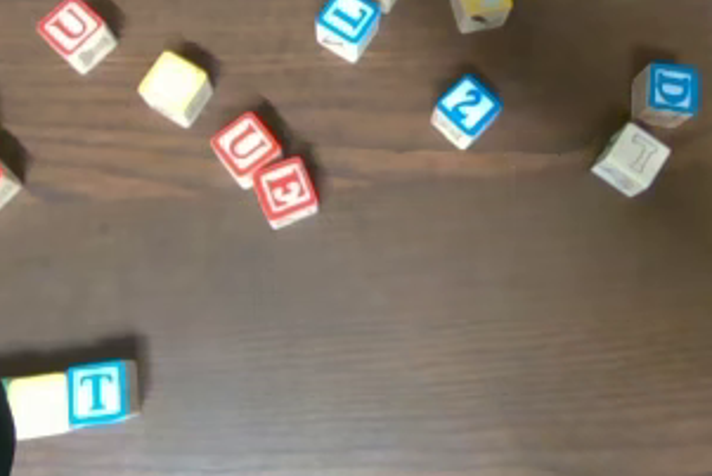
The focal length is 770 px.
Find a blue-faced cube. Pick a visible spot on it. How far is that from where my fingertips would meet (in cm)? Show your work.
Where the fingertips would meet: pixel (381, 418), depth ≈ 9.5 cm
Blue-faced cube: pixel (467, 112), depth ≈ 46.0 cm
Ahead = object depth − fingertip depth = 46.0 − 9.5 = 36.5 cm
Right of the fingertips ≈ 5.0 cm
Down from the fingertips ≈ -4.9 cm
Distance = √(ahead² + right² + down²) = √(36.5² + 5.0² + (-4.9)²) = 37.2 cm
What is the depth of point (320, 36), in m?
0.482
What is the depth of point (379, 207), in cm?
47.3
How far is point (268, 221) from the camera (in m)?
0.437
